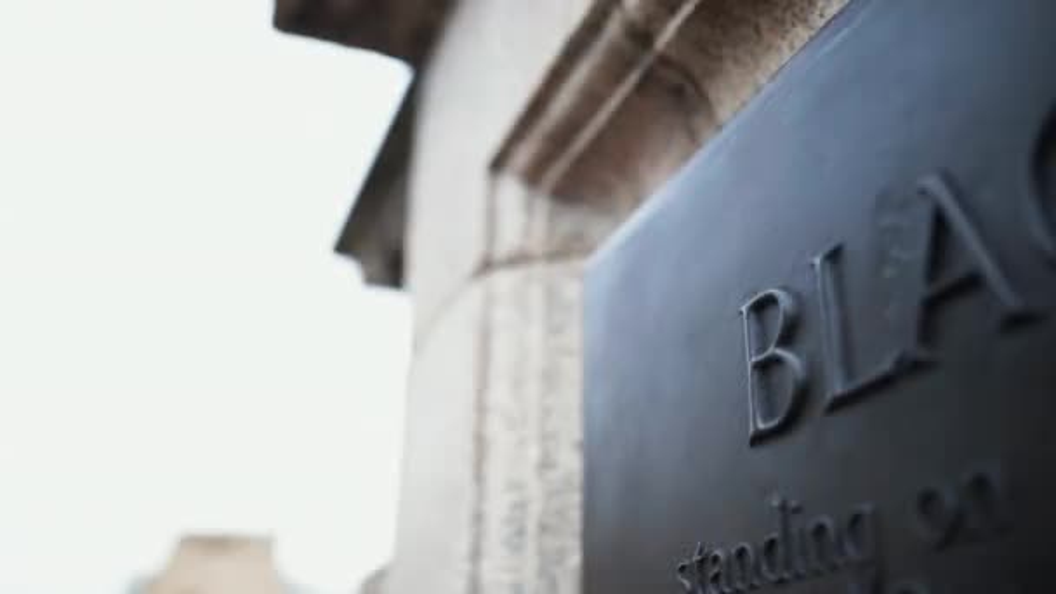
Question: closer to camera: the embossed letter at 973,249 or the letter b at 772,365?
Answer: The embossed letter

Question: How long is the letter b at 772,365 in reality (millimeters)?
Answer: 48 mm

